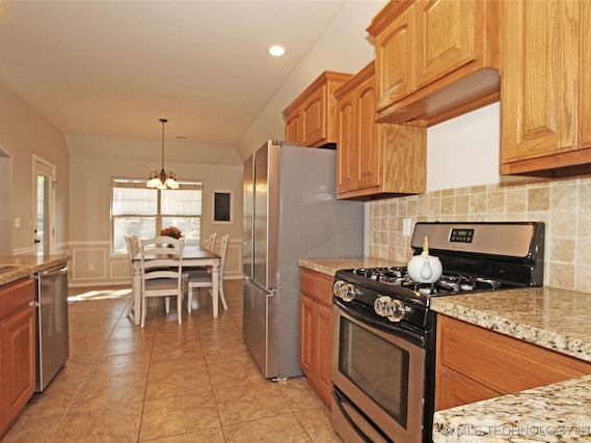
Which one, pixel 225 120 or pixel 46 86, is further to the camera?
pixel 225 120

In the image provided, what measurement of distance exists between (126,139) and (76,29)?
3.95 m

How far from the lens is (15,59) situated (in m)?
3.58

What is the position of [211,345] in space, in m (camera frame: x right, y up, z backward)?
(-0.79, -1.17, -3.43)

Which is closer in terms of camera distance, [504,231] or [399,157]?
[504,231]

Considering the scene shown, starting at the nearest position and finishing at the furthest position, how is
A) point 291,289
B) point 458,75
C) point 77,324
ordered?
point 458,75
point 291,289
point 77,324

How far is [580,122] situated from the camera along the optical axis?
1079 mm

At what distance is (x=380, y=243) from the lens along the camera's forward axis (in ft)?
8.70

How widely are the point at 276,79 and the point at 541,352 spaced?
374 centimetres

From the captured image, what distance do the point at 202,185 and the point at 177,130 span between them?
5.16 ft

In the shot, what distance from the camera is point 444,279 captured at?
65.4 inches

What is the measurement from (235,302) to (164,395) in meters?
2.90

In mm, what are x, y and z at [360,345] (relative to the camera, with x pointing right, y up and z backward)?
(309, -588, -1710)

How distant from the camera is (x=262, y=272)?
274 cm

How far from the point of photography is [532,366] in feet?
3.10

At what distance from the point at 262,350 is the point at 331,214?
114cm

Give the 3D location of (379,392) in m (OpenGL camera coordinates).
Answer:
(0.36, -0.73, -1.54)

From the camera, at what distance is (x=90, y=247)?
6.81 metres

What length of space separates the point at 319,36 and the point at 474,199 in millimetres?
2058

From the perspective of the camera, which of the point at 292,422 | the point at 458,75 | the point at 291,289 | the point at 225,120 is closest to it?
the point at 458,75

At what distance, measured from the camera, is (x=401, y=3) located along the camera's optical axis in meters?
1.78

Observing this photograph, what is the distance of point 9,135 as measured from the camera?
14.2 feet

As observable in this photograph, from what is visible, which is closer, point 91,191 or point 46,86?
point 46,86
